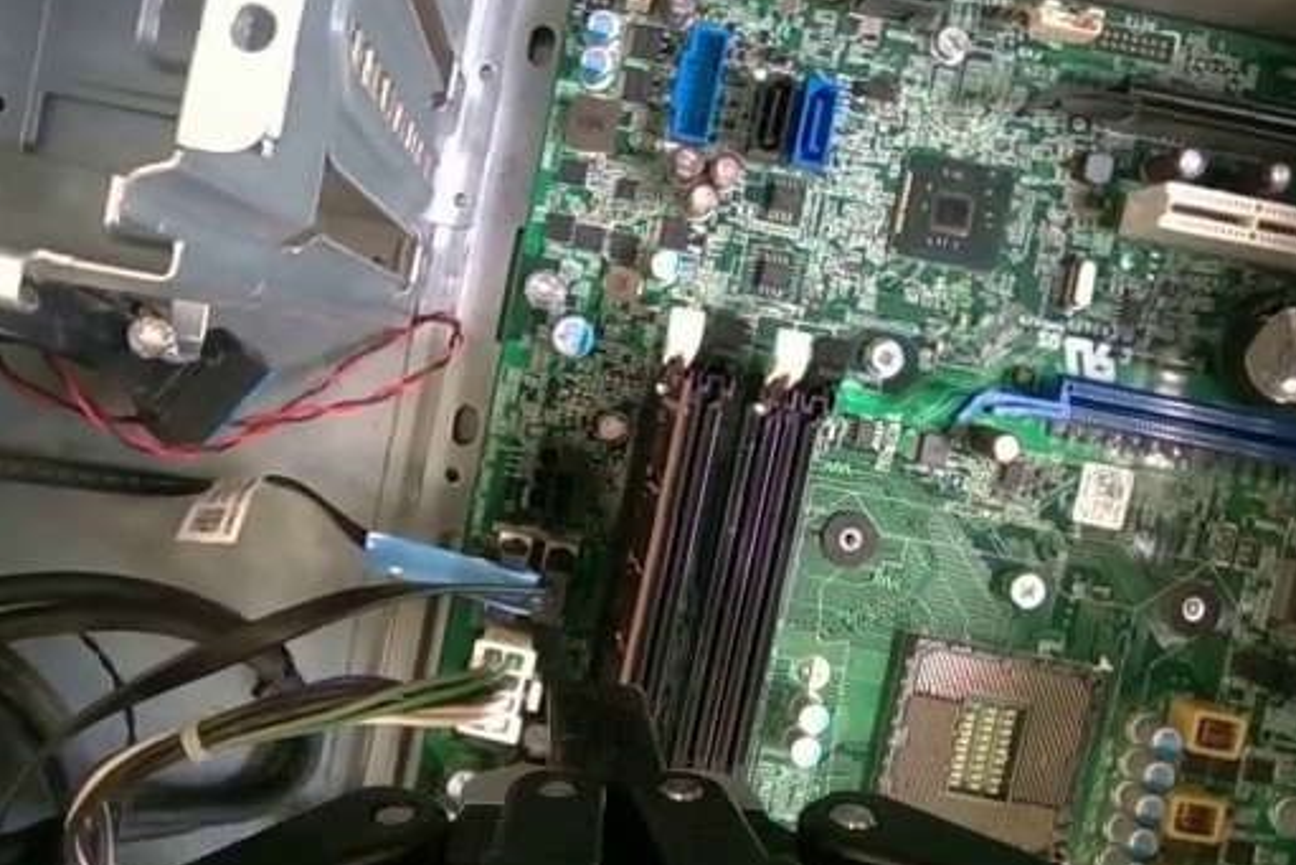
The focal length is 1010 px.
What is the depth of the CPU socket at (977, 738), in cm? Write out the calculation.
Real span ≈ 4.2 cm
Opposite edges: (892, 717), (1084, 765)
Span in pixels = √((1084 − 892)² + (765 − 717)²) = 198 px
Distance from the camera = focal length × real span ÷ span in pixels = 1010 × 4.2 ÷ 198 = 21.4 cm
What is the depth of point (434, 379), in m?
0.22
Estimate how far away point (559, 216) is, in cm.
20.8
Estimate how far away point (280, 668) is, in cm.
20.7
